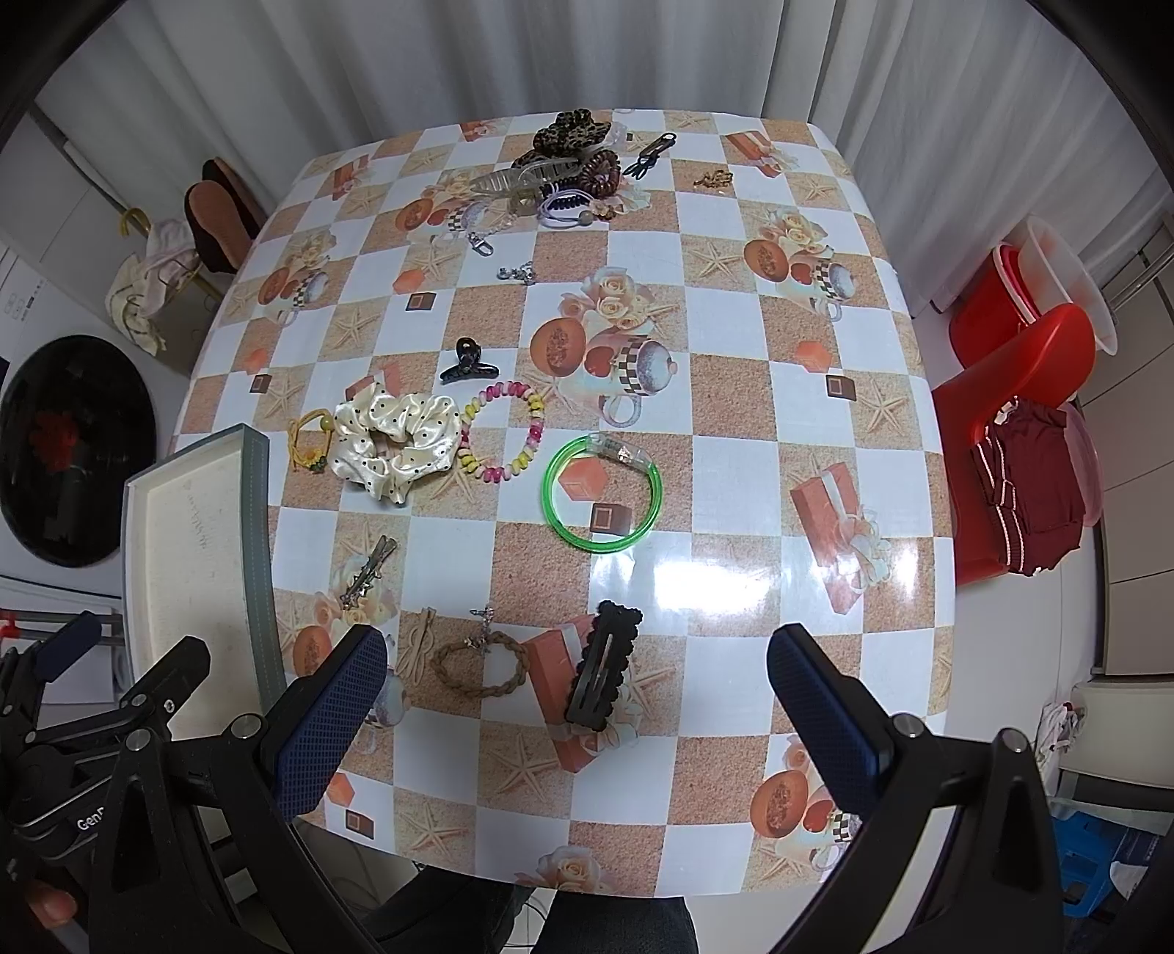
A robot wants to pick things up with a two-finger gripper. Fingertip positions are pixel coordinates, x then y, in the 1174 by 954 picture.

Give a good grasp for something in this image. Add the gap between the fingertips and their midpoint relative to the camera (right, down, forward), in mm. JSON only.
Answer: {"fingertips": [[465, 406], [475, 324]], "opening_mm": 72, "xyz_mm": [-79, -104, 322]}

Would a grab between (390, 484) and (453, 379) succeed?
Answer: No

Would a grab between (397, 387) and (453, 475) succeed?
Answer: Yes

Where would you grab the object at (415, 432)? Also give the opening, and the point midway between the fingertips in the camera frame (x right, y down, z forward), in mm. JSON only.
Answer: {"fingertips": [[401, 385], [445, 481]], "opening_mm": 90, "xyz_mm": [-110, -51, 309]}

